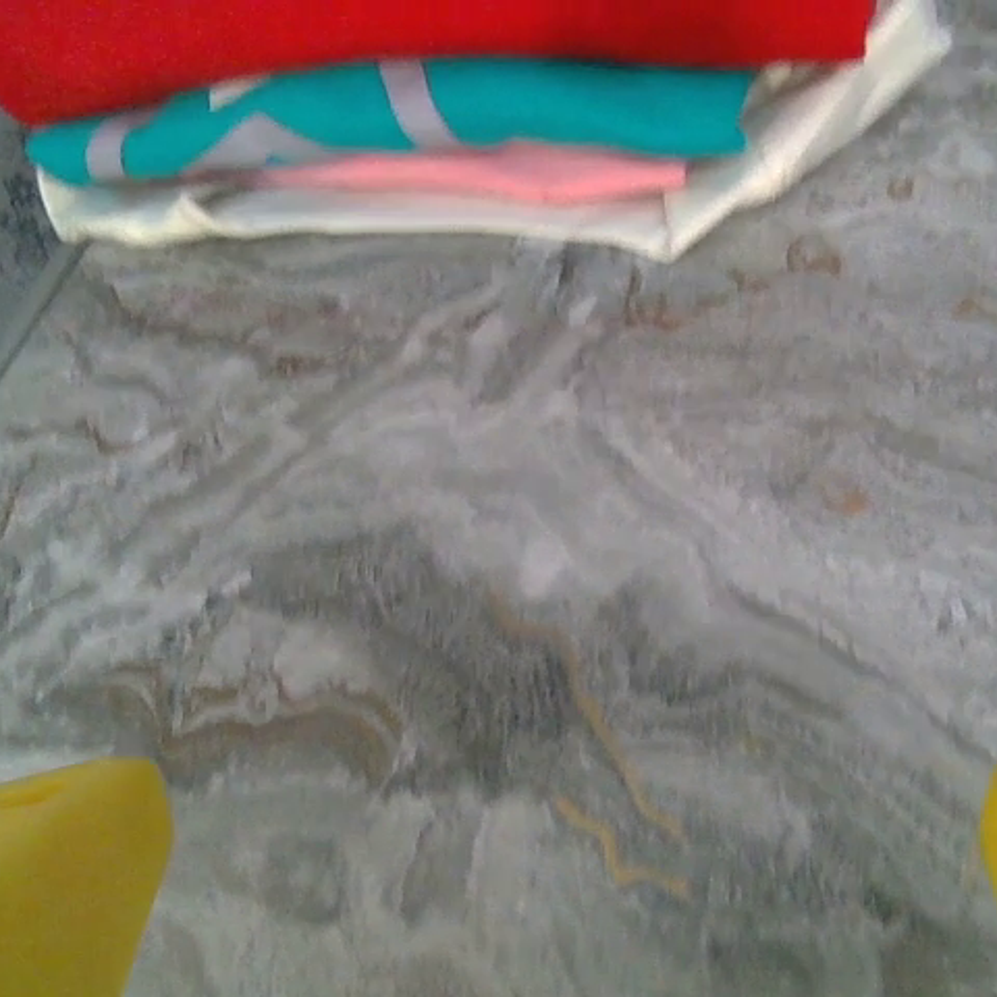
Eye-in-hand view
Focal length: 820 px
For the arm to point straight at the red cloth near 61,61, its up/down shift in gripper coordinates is 0.085 m up.
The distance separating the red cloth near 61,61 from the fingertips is 0.250 m.
